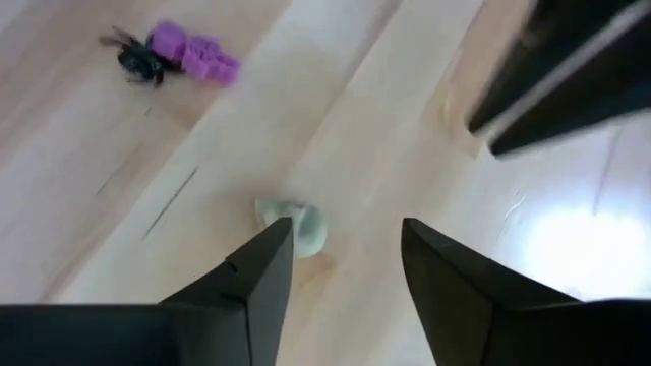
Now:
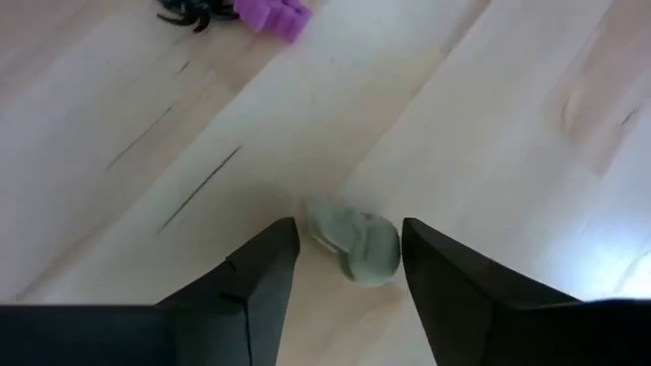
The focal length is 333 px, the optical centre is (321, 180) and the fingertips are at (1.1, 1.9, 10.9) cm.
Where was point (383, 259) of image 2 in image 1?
[315, 236]
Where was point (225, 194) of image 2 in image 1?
[192, 202]
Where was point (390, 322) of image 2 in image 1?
[327, 285]
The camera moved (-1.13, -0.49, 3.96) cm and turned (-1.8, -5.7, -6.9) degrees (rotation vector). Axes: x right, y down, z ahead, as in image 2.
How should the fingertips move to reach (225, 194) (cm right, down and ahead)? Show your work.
Same point in image 1: (192, 202)
Lens distortion: small
Corrected for the turn = (192, 202) rotated by (1.8, 5.7, 6.9) degrees = (228, 178)
Shift in y = 178 - 194 = -16 px
Pixels from centre = 178 - 180 = -2 px
Depth = (focal length * move down - pixels from centre * move ahead) / shift = (333 * (-0.49) - (-2) * 3.96) / (-16) = (-163.17 - (-7.92)) / (-16) = -155.25 / (-16) = 9.7 cm
Right of the camera = (x - centre x) * depth / focal length = (225 - 321) * 9.7 / 333 = -2.8 cm
Down from the camera = (y - centre y) * depth / focal length = (194 - 180) * 9.7 / 333 = 0.4 cm
Offset = (right, down, depth) - fingertips = (-2.8, 0.4, 9.7) - (1.1, 1.9, 10.9) = (-3.9, -1.5, -1.2) cm
Between the fingers? maybe
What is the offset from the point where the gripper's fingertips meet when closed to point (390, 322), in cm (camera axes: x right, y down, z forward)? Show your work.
Same point in image 1: (327, 285)
Lens distortion: small
Corrected for the turn = (327, 285) rotated by (1.8, 5.7, 6.9) degrees = (348, 276)
Shift in y = 276 - 322 = -46 px
Pixels from centre = 276 - 180 = 96 px
Depth = (focal length * move down - pixels from centre * move ahead) / shift = (333 * (-0.49) - 96 * 3.96) / (-46) = (-163.17 - 380.16) / (-46) = -543.33 / (-46) = 11.8 cm
Right of the camera = (x - centre x) * depth / focal length = (390 - 321) * 11.8 / 333 = 2.4 cm
Down from the camera = (y - centre y) * depth / focal length = (322 - 180) * 11.8 / 333 = 5.0 cm
Offset = (right, down, depth) - fingertips = (2.4, 5.0, 11.8) - (1.1, 1.9, 10.9) = (1.3, 3.1, 0.9) cm
Between the fingers? no
